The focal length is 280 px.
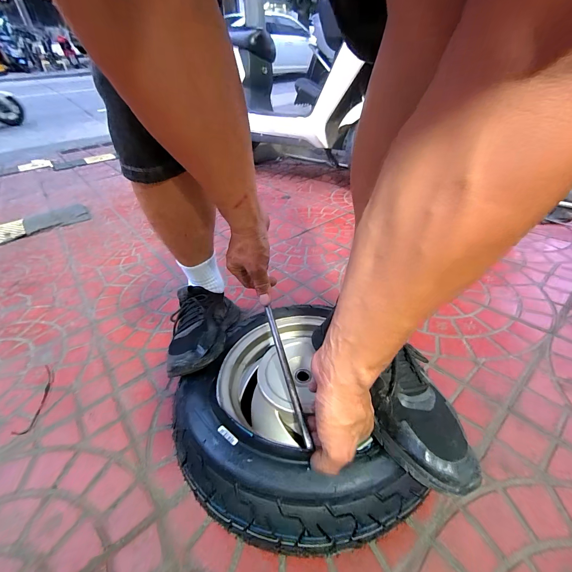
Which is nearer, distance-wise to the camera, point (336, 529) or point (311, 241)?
point (336, 529)

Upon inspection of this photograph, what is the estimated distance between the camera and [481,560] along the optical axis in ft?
1.075

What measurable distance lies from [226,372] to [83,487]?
26.6 cm

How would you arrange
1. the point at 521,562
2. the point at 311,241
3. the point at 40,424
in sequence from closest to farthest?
the point at 521,562
the point at 40,424
the point at 311,241

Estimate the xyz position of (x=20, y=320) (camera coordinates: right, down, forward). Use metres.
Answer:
(-0.698, 0.090, 0.734)

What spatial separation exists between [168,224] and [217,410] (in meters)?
0.279

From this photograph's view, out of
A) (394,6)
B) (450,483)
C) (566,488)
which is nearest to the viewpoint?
(394,6)

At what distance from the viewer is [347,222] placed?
1.084m

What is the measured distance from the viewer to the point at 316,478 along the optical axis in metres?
0.314

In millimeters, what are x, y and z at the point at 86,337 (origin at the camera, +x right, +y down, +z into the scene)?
(-485, 124, 677)

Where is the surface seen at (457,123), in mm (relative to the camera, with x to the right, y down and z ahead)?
(93, -88, 151)

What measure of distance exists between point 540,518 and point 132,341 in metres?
0.758

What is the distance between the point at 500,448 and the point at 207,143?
569 millimetres

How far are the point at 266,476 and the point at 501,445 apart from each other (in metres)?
0.362

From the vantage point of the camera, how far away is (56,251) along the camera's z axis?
1063 mm

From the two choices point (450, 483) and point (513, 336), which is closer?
point (450, 483)

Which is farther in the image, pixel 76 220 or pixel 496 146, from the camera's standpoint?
pixel 76 220

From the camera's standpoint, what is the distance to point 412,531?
340 millimetres

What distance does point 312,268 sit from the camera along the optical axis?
2.841 feet

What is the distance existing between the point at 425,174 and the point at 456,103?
37 mm

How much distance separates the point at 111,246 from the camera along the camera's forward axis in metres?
1.085

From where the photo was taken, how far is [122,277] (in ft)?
2.921

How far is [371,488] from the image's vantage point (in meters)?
0.302
